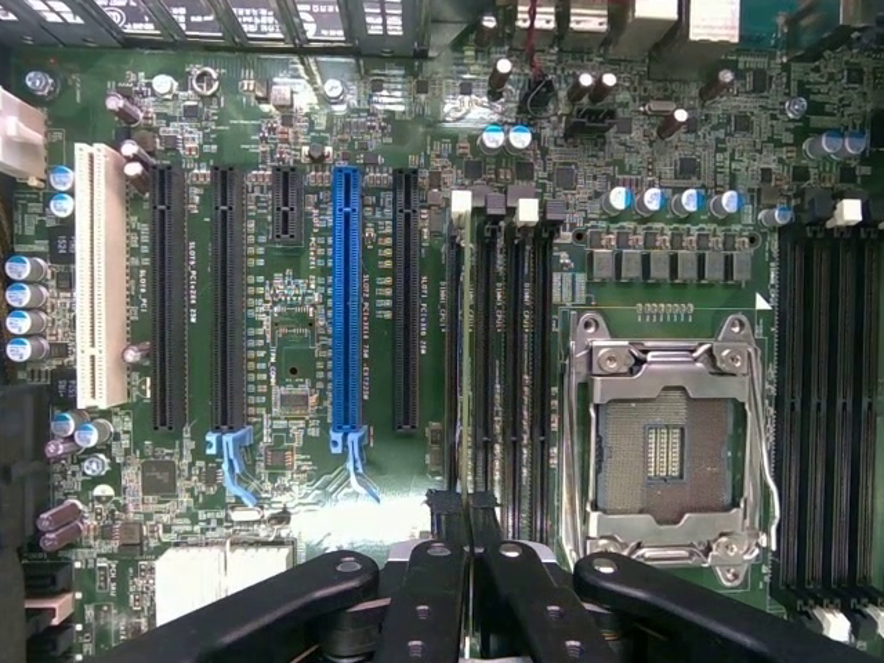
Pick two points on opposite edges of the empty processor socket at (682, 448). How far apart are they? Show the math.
True span ≈ 7.8 cm
Edges: (563, 446), (767, 451)
Span in pixels = √((767 - 563)² + (451 - 446)²) = 204 px
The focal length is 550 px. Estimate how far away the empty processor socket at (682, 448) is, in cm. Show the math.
Distance = focal length · true span / span in pixels = 550 · 7.8 / 204 = 21.0 cm
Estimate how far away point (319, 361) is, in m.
0.195
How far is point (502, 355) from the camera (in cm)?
19.8
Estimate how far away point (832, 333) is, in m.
0.204
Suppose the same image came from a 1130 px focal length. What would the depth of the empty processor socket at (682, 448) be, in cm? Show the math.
Distance = focal length · true span / span in pixels = 1130 · 7.8 / 204 = 43.2 cm
